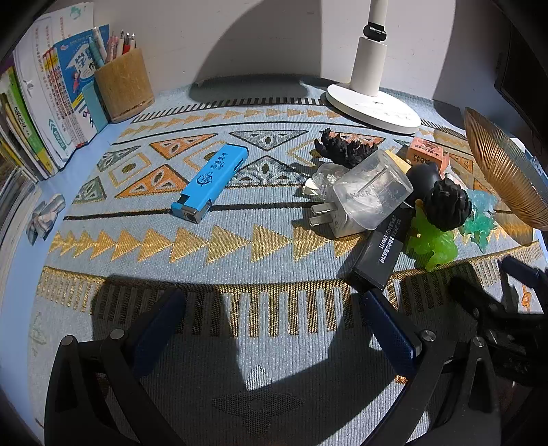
Which is at less depth: point <300, 98> or point <196, 139>? Return JSON. Answer: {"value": "point <196, 139>"}
Who is nearer to the camera, point <414, 126> or point <360, 243>? Return JSON. Answer: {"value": "point <360, 243>"}
Can you tell how far point <285, 407> is from the camera, in inches? Return JSON. Answer: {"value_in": 3.1}
Point <105, 313> and point <300, 98>: distance, in inches? Return JSON. Answer: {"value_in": 13.3}
I want to know how far point <391, 248> is from the camera. Give it in inches. Return JSON. Answer: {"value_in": 4.5}
Report the depth value at point <105, 313>. Give it in inches. Return JSON. Answer: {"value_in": 3.9}
